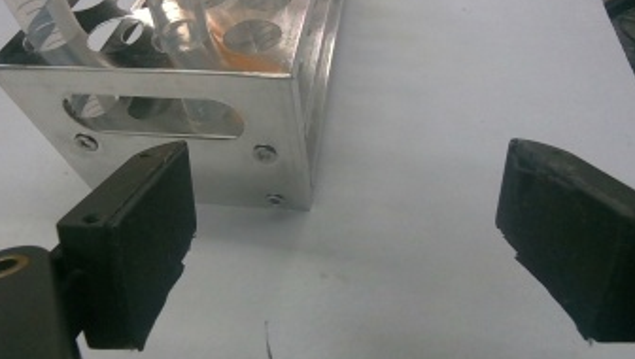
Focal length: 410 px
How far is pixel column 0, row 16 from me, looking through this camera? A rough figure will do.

The range from the camera to pixel column 0, row 16 is 11 in.

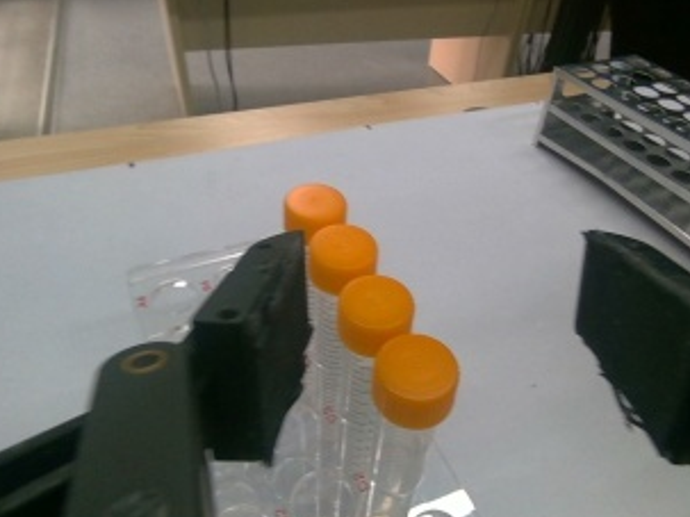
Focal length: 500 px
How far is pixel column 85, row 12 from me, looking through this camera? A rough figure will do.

The range from the camera to pixel column 85, row 12 is 105 in.

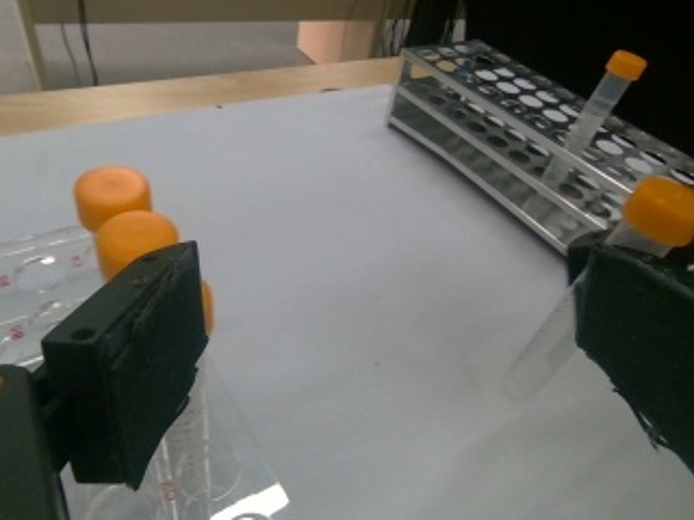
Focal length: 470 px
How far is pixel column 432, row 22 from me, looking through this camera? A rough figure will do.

The range from the camera to pixel column 432, row 22 is 56 in.

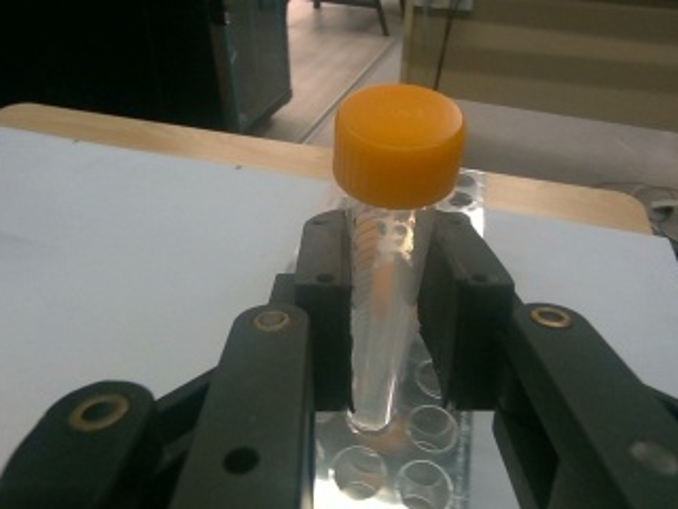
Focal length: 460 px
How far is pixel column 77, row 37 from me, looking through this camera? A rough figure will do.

The range from the camera to pixel column 77, row 37 is 47 in.

